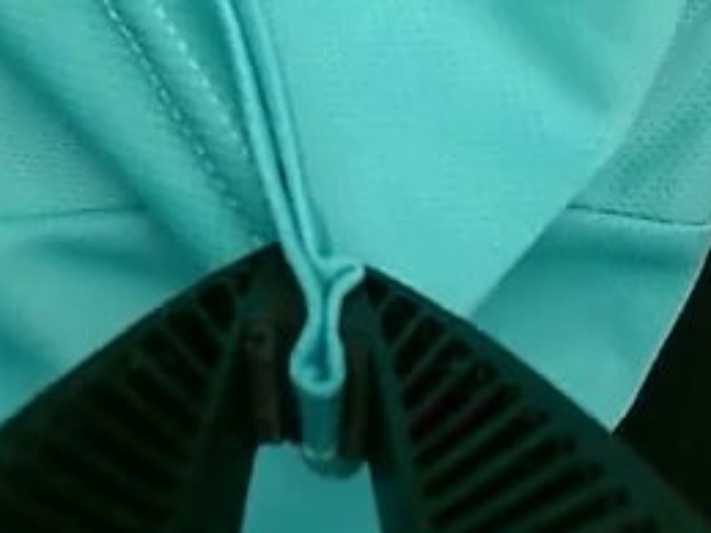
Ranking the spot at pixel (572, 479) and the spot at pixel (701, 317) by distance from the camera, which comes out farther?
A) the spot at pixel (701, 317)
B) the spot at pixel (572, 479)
A

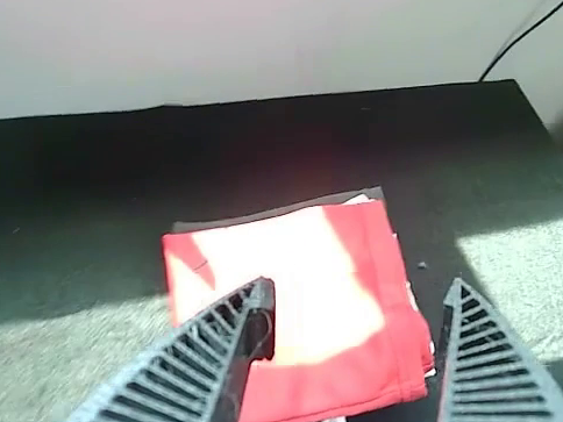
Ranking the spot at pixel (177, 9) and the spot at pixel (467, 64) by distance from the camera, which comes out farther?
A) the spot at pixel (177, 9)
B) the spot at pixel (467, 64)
B

